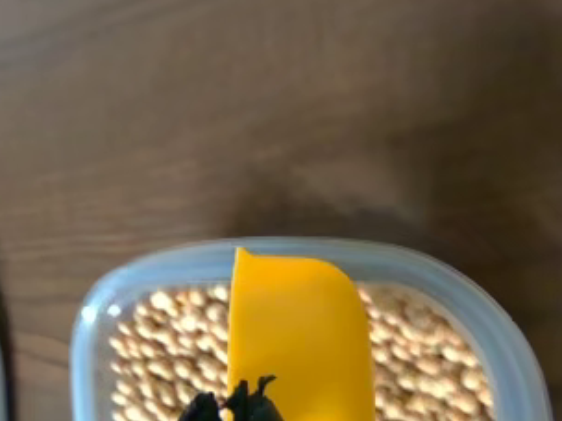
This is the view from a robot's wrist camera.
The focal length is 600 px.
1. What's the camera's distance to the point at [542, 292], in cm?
Roughly 21.0 centimeters.
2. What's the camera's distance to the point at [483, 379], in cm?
Roughly 16.7 centimeters.
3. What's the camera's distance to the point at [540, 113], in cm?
Roughly 21.2 centimeters.
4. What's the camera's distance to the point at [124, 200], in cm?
Roughly 30.9 centimeters.
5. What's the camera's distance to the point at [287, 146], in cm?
Roughly 26.0 centimeters.
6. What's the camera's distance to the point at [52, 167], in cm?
Roughly 33.8 centimeters.
